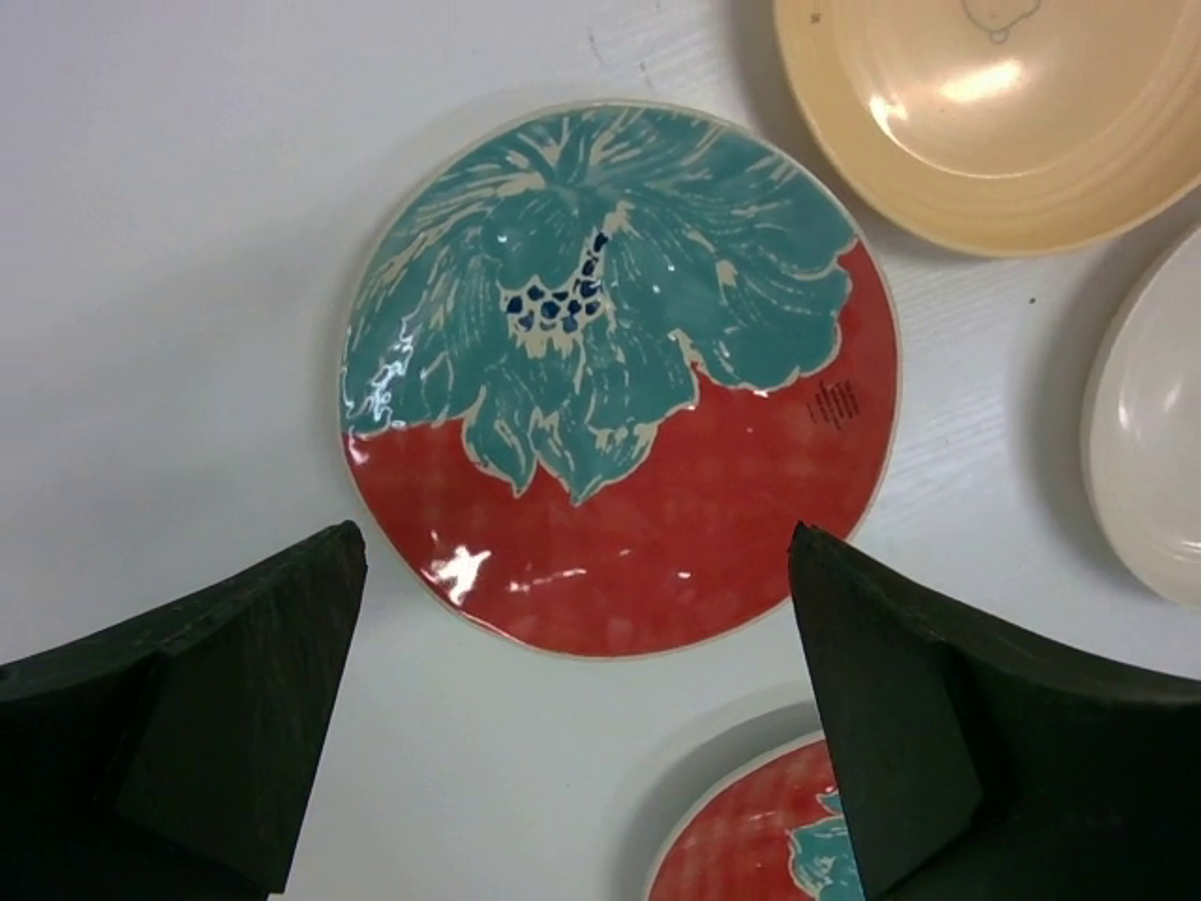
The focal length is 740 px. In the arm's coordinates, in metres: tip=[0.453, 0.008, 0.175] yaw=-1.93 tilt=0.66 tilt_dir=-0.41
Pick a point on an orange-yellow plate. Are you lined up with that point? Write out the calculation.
Orange-yellow plate: at (1003, 126)
Spot straight below the gripper: (575, 421)
Gap right in the image ≈ 0.165 m
Gap up in the image ≈ 0.112 m
Image right, in the arm's axes = (cos(yaw), sin(yaw)) = (cos(-1.93), sin(-1.93)) = (-0.352, -0.936)
Image up, in the arm's axes = (-sin(yaw), cos(yaw)) = (0.936, -0.352)
Move = gap right × image right + gap up × image up = 0.165 × (-0.352, -0.936) + 0.112 × (0.936, -0.352) = (0.047, -0.194) m
Goal = tip + move = (0.453, 0.008) + (0.047, -0.194) = (0.500, -0.186) m
Distance to move = √(0.047² + (-0.194)²) = 0.200 m
Lined up (within 0.02 m)? 0.200 ≥ 0.02, so no
